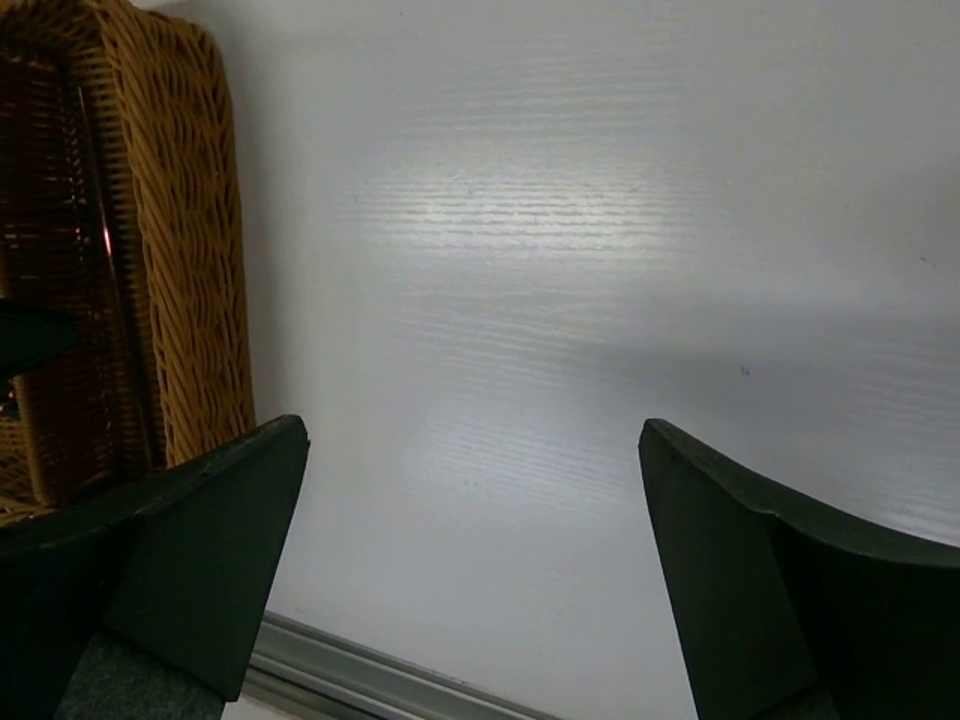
How far does the wicker tray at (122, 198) sit to either side of the jaws?
(A) 21.4 cm to the left
(B) 21.4 cm to the right
(A)
How far ahead of the fingertips is the wicker tray, measured along the gripper's pointing direction?
(A) 11.6 cm
(B) 20.9 cm
(C) 6.4 cm
(D) 3.6 cm
(B)
